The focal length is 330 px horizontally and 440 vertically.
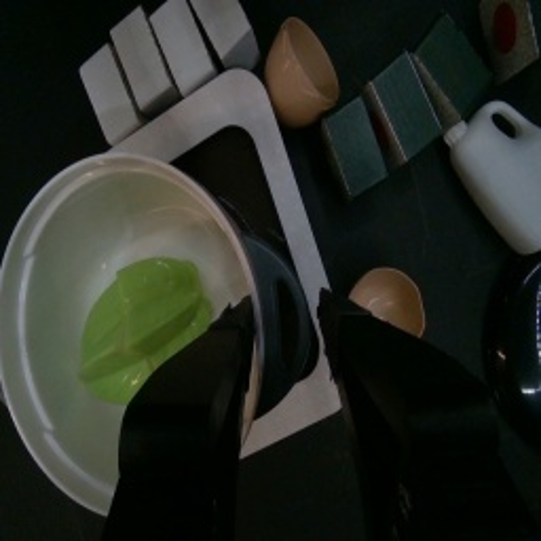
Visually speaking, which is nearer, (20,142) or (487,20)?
(487,20)

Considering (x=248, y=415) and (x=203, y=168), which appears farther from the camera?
(x=203, y=168)

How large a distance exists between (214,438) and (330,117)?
0.422 ft

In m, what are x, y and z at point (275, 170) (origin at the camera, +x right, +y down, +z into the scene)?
(0.003, -0.043, 0.179)

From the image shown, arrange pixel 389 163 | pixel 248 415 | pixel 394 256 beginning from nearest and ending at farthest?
1. pixel 248 415
2. pixel 389 163
3. pixel 394 256

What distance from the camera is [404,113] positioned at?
0.159 m

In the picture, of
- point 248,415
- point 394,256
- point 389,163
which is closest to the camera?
point 248,415

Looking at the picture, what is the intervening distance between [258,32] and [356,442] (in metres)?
0.177

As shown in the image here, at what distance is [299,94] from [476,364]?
159 mm

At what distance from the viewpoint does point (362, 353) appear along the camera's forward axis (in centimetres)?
9.7

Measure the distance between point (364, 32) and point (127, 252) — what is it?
161 millimetres

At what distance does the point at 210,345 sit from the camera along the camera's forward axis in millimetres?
101

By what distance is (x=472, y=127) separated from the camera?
6.89 inches

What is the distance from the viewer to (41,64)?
8.19 inches

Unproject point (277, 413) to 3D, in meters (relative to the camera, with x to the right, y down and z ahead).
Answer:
(0.004, 0.056, 0.184)

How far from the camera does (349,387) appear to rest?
0.384 feet

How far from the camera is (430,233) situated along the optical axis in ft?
0.646

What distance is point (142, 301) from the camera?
0.488 ft

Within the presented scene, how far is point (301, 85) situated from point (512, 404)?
17.9 cm

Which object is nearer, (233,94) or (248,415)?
(248,415)

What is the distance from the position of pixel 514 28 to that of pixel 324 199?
112mm

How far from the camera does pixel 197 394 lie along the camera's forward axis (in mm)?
80

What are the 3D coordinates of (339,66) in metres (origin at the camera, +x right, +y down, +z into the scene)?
(0.040, -0.093, 0.193)
